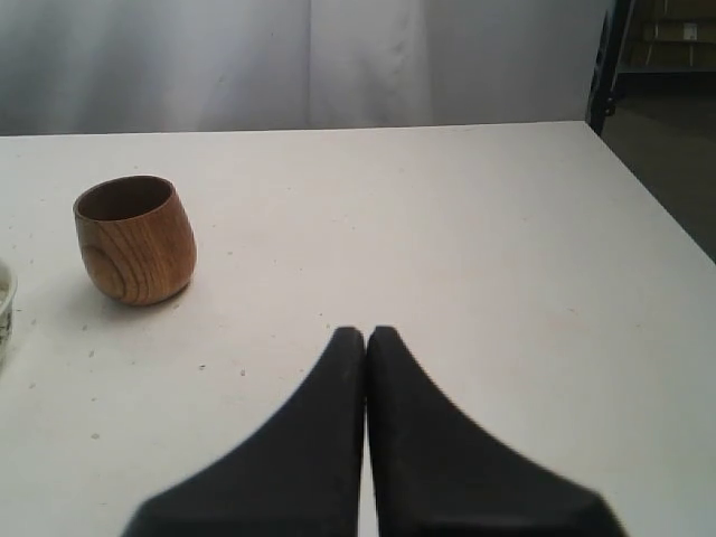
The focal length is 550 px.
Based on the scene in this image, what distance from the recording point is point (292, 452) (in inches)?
2.69

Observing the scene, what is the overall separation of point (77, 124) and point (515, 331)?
75.1cm

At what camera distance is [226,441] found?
0.324 m

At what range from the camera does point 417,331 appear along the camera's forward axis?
0.400 meters

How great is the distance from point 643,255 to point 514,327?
0.161m

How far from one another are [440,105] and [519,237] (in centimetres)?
42.5

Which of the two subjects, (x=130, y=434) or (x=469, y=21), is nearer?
(x=130, y=434)

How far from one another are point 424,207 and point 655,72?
11.076 ft

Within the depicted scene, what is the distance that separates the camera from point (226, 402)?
34.7cm

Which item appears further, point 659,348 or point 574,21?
point 574,21

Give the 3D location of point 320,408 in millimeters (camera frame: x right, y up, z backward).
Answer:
(-5, -24, -83)

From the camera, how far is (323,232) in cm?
50.8

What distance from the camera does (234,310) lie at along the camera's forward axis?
41.8 centimetres

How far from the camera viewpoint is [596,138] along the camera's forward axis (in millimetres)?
686

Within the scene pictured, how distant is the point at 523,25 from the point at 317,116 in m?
0.338

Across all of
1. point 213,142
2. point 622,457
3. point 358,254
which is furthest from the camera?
point 213,142

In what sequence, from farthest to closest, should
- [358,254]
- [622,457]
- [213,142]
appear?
[213,142] → [358,254] → [622,457]

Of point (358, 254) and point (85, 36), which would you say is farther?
point (85, 36)

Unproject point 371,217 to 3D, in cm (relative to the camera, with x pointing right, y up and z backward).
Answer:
(1.5, 2.8, -52.9)

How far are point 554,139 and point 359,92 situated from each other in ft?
1.002

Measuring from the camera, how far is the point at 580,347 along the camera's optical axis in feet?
1.275

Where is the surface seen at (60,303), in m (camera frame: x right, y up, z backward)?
(-0.224, -0.044, -0.422)

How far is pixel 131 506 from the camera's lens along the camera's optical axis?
0.292 m
